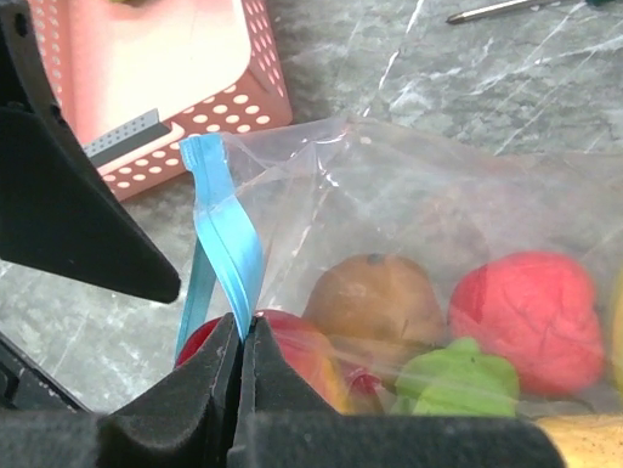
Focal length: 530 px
Q1. need width of the red fruit at (x=522, y=300)
1. 24 mm 2. 59 mm 3. 92 mm 4. 38 mm
A1. 2

Q2. How far away does the bag at (x=476, y=285) sit from the point where this was shot?
1. 148 mm 2. 56 mm 3. 91 mm 4. 241 mm
A2. 4

